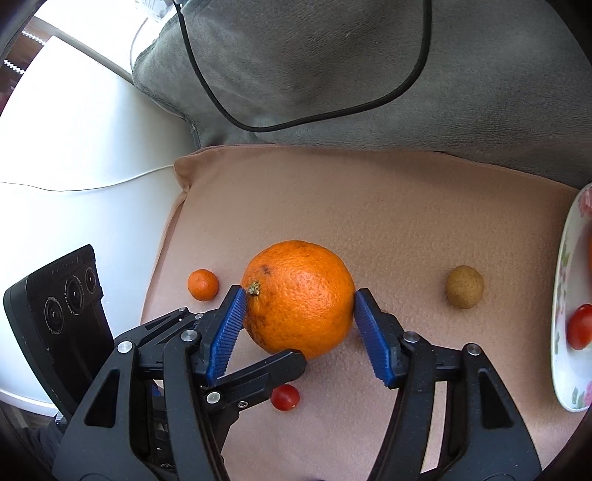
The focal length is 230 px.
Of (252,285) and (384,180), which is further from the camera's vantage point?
(384,180)

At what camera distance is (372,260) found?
168 mm

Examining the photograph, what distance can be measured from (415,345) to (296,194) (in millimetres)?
181

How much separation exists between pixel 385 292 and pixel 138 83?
0.37 metres

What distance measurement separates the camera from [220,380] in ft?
0.28

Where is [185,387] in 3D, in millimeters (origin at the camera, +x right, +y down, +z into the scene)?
(-32, 44, 48)

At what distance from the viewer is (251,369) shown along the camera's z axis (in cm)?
8.9

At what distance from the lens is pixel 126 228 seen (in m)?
0.28

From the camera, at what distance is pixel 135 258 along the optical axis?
297 millimetres

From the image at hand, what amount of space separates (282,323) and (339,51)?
15.3 centimetres

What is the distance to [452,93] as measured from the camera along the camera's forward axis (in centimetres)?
8.4

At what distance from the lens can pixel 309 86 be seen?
0.464 ft

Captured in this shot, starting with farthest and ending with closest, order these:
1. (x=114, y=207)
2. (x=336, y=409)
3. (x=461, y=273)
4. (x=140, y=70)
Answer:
(x=114, y=207) → (x=140, y=70) → (x=336, y=409) → (x=461, y=273)

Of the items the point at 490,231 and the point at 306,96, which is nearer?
the point at 490,231

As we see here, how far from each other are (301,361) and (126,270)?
33.2cm

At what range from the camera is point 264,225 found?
0.23 m

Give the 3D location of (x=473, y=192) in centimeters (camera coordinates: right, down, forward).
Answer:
(13.5, -3.1, 13.5)

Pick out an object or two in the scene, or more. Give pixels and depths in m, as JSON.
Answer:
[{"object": "beige cushion", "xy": [407, 207], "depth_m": 0.163}]
